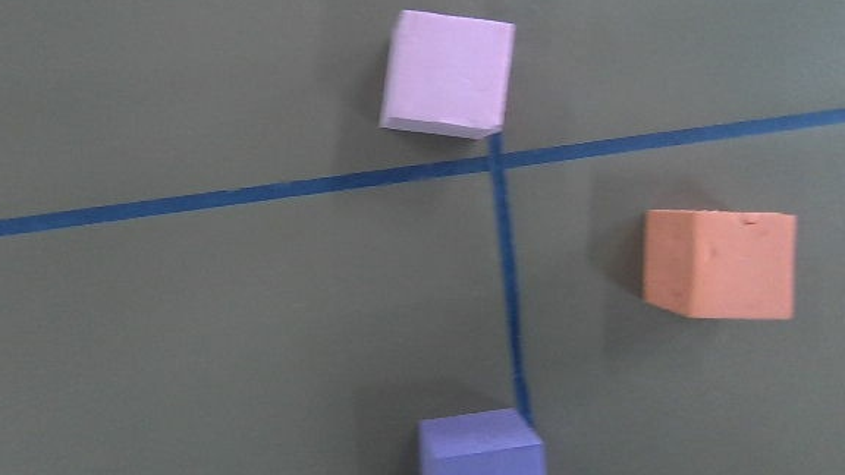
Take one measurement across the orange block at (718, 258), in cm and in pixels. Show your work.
Real size ≈ 6.0 cm
Edge pixels: (716, 319), (720, 212)
Size in the image = √((720 − 716)² + (319 − 212)²) = 107 px
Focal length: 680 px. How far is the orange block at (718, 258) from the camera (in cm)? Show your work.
Distance from the camera = focal length × real size / size in the image = 680 × 6.0 / 107 = 38.1 cm
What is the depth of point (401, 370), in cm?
42.1
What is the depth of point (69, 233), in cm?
40.4
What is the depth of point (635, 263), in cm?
43.8
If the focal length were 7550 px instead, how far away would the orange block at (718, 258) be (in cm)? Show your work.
Distance from the camera = focal length × real size / size in the image = 7550 × 6.0 / 107 = 423.4 cm
